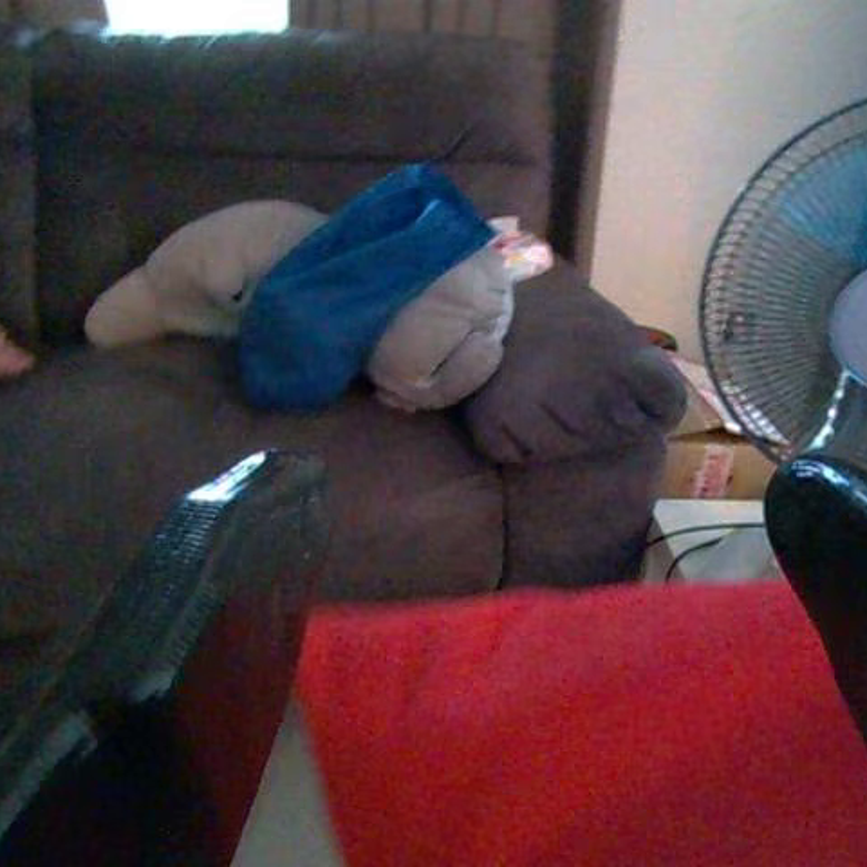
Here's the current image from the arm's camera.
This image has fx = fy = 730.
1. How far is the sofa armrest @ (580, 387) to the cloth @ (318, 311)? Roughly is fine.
33 cm
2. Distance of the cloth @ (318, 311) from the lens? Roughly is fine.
88 cm
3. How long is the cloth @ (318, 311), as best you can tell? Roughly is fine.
38 cm
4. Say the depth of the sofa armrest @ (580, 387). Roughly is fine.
87 cm
